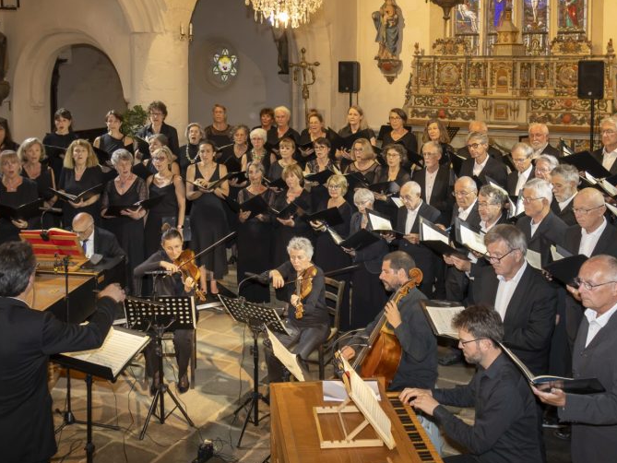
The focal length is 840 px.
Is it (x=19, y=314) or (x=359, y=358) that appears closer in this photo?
(x=19, y=314)

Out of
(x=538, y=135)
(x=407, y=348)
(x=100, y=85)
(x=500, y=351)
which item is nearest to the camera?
(x=500, y=351)

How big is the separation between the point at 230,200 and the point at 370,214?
1524mm

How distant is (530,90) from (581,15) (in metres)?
1.94

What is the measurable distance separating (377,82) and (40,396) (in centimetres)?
1295

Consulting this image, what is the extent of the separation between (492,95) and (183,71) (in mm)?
5433

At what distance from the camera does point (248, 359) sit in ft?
24.3

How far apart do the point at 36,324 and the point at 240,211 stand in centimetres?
421

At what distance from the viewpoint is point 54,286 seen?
248 inches

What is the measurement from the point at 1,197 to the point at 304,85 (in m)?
8.44

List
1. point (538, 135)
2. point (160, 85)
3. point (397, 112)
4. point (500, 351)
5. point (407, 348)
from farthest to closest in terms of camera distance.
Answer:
point (160, 85)
point (397, 112)
point (538, 135)
point (407, 348)
point (500, 351)

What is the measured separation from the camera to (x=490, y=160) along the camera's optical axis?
8.43 meters

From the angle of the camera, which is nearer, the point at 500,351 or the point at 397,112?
the point at 500,351

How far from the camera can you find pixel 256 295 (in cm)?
857

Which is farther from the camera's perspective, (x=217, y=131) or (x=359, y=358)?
(x=217, y=131)

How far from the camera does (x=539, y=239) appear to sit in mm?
6136

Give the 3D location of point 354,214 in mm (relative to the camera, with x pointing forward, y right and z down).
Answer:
(7587, 417, -154)

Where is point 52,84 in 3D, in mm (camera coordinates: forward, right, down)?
(15953, -4848, -2782)

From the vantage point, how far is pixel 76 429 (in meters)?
6.00

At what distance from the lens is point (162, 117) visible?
1020cm

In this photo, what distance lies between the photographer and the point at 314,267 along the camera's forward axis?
632 cm

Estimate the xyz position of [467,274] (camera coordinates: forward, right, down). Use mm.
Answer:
(6774, 1283, 347)

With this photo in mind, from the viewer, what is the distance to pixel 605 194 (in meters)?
7.24
